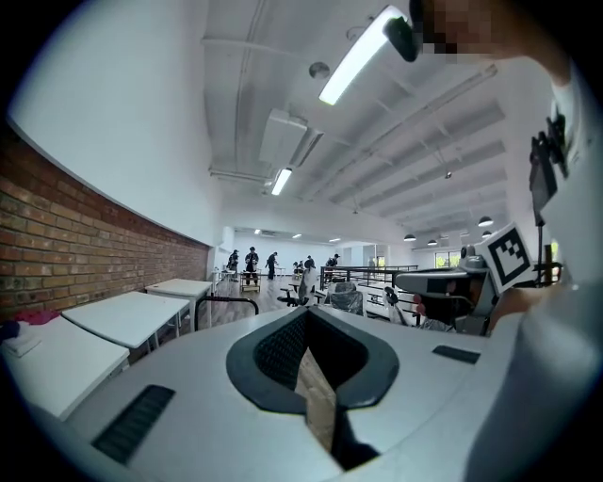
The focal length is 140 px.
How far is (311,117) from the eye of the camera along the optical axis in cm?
180.6

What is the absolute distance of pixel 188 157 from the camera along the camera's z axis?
4.555 ft

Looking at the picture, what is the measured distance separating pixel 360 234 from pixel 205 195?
4.896 meters

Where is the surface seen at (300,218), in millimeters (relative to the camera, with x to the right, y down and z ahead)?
(-110, -658, 4585)

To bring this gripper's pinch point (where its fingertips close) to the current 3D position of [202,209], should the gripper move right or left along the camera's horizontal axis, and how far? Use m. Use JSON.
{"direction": "left", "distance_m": 1.892}

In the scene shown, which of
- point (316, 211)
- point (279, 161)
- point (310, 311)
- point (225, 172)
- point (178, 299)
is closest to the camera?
point (310, 311)

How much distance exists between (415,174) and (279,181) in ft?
11.656

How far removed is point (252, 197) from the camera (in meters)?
4.132

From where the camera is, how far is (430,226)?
16.297ft

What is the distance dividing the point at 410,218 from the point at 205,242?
7172 mm

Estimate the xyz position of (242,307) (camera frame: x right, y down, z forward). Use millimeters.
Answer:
(-1389, 1565, 2924)

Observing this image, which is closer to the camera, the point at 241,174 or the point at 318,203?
the point at 241,174

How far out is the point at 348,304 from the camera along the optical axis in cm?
196.9

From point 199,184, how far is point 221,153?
0.850 metres

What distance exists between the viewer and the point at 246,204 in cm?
405.1

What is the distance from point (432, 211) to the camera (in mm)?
4481

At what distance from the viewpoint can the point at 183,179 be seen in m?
1.401

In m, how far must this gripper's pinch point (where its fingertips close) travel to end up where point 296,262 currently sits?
5.351

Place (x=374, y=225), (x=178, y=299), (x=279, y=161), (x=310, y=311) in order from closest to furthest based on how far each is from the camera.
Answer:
1. (x=310, y=311)
2. (x=178, y=299)
3. (x=279, y=161)
4. (x=374, y=225)

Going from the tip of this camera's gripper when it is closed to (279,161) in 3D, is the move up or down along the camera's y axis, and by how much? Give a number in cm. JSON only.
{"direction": "up", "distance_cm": 132.1}

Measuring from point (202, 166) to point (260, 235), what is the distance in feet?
11.153

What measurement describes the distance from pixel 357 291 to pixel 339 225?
3182 mm

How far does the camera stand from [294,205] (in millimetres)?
4567

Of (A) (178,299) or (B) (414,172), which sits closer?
(A) (178,299)

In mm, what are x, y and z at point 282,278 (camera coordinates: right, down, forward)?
(-780, 1440, 5081)

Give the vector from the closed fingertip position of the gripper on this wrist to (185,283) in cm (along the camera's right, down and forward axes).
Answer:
(-153.0, 52.5, 136.8)

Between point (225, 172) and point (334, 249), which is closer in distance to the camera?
point (225, 172)
